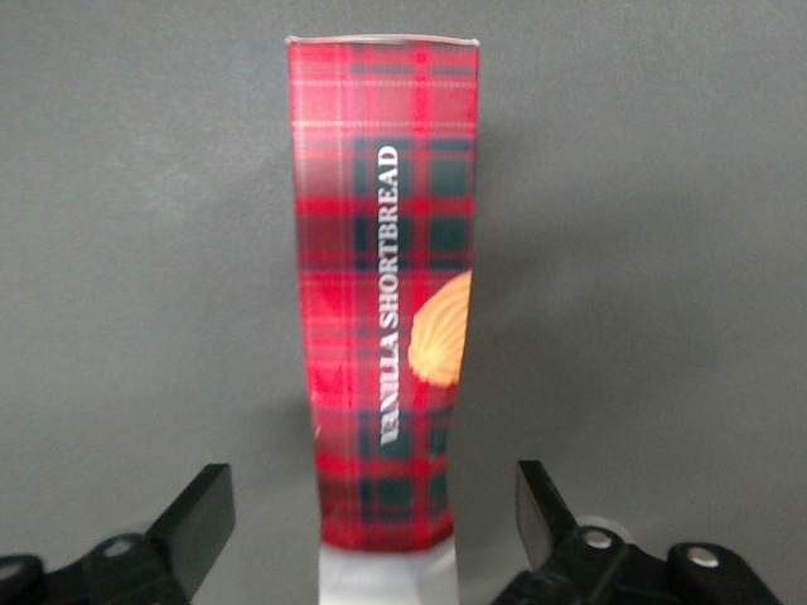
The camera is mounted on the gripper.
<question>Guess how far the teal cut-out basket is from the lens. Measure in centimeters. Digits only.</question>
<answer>not visible</answer>
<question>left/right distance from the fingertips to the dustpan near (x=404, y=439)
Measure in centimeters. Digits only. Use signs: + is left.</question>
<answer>not in this picture</answer>
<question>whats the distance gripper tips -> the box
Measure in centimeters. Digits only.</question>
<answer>7.3</answer>
